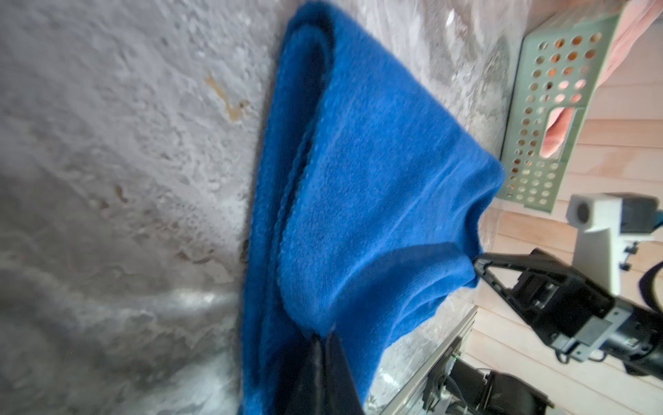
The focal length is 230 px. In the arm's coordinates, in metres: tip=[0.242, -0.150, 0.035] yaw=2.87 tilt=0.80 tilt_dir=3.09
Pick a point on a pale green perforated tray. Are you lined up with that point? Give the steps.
Pale green perforated tray: pixel (565, 49)
Going straight down, the gripper lands at: (301, 330)
Offset right in the image ≈ 0.386 m
Offset up in the image ≈ 0.169 m
Image right, in the arm's axes = (cos(yaw), sin(yaw)) = (cos(2.87), sin(2.87)) = (-0.963, 0.268)
Image up, in the arm's axes = (-sin(yaw), cos(yaw)) = (-0.268, -0.963)
Move = offset right · image right + offset up · image up = 0.386 · (-0.963, 0.268) + 0.169 · (-0.268, -0.963) = (-0.417, -0.059) m
Goal = tip + move = (0.242, -0.150) + (-0.417, -0.059) = (-0.175, -0.209) m
Length of the move = √((-0.417)² + (-0.059)²) = 0.421 m
Lined up (within 0.02 m)? 0.421 ≥ 0.02, so no
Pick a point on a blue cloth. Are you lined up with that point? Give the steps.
Blue cloth: pixel (378, 182)
Going straight down, the gripper lands at: (301, 330)
Offset right in the image ≈ 0.049 m
Offset up in the image ≈ 0.055 m
Image right, in the arm's axes = (cos(yaw), sin(yaw)) = (cos(2.87), sin(2.87)) = (-0.963, 0.268)
Image up, in the arm's axes = (-sin(yaw), cos(yaw)) = (-0.268, -0.963)
Move = offset right · image right + offset up · image up = 0.049 · (-0.963, 0.268) + 0.055 · (-0.268, -0.963) = (-0.062, -0.040) m
Goal = tip + move = (0.242, -0.150) + (-0.062, -0.040) = (0.180, -0.190) m
Length of the move = √((-0.062)² + (-0.040)²) = 0.074 m
Lined up (within 0.02 m)? 0.074 ≥ 0.02, so no
